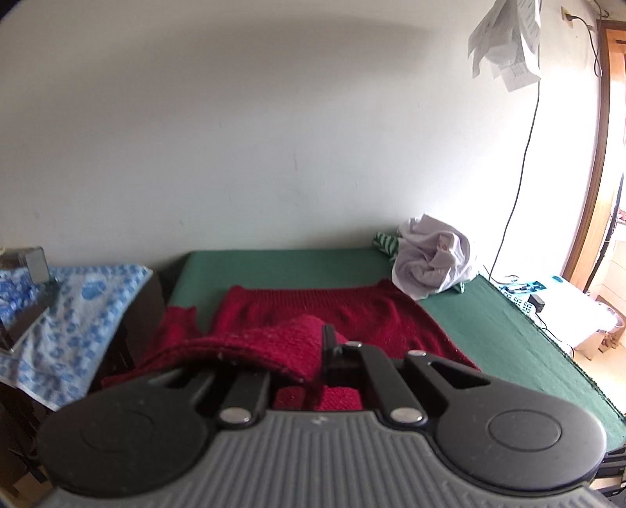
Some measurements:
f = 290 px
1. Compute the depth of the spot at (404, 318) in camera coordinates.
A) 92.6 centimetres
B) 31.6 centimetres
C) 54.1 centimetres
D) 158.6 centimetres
C) 54.1 centimetres
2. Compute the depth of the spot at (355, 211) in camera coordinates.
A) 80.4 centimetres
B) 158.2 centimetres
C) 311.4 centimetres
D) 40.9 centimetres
A) 80.4 centimetres
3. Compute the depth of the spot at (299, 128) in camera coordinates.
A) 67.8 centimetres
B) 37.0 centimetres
A) 67.8 centimetres
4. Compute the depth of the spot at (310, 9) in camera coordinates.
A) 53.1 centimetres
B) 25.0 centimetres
A) 53.1 centimetres
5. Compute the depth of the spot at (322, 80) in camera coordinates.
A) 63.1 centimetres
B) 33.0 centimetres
A) 63.1 centimetres
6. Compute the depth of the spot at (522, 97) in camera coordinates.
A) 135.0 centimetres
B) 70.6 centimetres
B) 70.6 centimetres
